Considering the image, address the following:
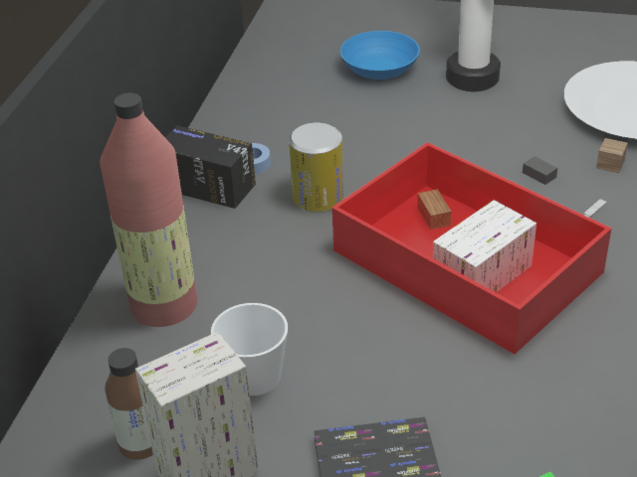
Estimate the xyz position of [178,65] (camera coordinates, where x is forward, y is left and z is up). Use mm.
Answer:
(1839, 239, 297)

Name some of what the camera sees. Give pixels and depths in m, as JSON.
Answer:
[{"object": "bottle", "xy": [148, 218], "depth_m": 1.256}, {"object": "block", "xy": [434, 209], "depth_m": 1.485}]

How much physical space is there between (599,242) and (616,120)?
392 mm

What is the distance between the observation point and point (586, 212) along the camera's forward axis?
4.936 ft

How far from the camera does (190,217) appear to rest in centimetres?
154.0

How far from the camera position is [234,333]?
1287 millimetres

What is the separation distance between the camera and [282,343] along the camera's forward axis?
1.228m

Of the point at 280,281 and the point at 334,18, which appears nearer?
the point at 280,281

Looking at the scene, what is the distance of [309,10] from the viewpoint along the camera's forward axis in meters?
2.013

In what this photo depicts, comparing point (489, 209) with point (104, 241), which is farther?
point (104, 241)

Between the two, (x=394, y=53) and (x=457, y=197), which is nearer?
(x=457, y=197)

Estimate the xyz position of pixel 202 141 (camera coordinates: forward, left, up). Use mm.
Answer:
(1554, 168, 140)

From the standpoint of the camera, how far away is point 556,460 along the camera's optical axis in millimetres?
1178

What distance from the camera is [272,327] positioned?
4.202 ft

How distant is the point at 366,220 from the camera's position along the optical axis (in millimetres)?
1489

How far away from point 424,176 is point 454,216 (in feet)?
0.265

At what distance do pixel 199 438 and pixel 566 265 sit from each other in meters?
0.507

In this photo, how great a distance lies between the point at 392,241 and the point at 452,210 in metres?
0.190
